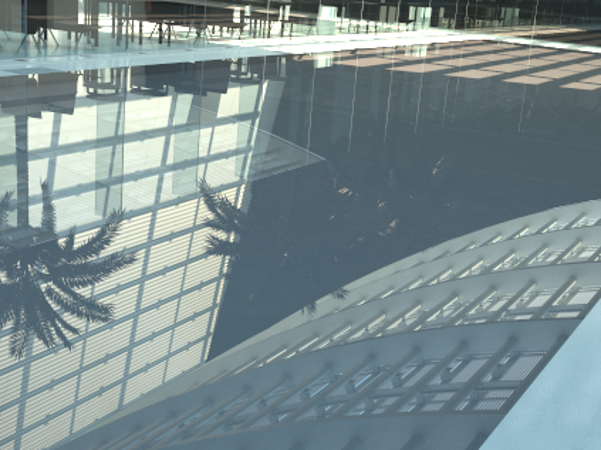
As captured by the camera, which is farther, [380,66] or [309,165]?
[380,66]

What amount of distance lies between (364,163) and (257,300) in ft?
17.7

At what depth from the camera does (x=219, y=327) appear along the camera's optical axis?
6271 millimetres

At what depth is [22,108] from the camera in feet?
44.8

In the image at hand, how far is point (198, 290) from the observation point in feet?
22.8

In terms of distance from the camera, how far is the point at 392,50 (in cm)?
2919

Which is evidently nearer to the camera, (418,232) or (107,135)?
(418,232)

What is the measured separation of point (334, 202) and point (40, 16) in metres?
10.2

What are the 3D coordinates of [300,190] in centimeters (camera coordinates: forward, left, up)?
(1033, 0, 26)

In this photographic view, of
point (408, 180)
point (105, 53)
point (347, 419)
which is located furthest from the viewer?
point (105, 53)

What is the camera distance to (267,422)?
499 centimetres

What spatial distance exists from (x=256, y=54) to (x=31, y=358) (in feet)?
61.6

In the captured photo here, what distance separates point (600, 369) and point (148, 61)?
15.1 m

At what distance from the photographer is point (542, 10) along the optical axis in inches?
1556

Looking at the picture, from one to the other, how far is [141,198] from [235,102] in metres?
6.75

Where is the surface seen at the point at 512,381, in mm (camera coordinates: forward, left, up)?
(5804, -1000, -727)

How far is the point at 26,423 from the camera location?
475cm

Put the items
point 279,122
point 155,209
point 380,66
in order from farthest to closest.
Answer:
1. point 380,66
2. point 279,122
3. point 155,209

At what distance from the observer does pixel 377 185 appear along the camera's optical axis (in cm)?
1095

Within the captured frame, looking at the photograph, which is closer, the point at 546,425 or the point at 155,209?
the point at 546,425

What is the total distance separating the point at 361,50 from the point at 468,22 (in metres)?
13.2

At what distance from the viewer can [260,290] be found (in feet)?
23.2

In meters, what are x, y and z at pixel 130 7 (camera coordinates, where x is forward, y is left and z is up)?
(21.22, 2.74, 3.42)
